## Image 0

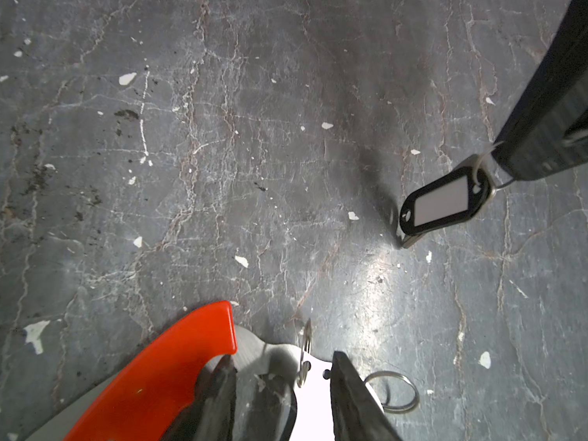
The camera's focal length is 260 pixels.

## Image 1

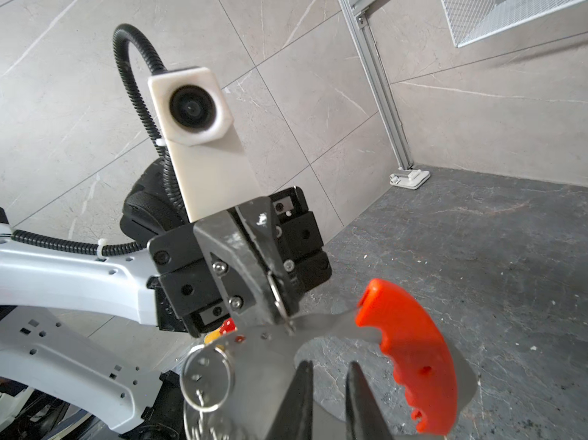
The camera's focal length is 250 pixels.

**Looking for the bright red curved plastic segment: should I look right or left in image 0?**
left

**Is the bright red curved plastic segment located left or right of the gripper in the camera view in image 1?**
right

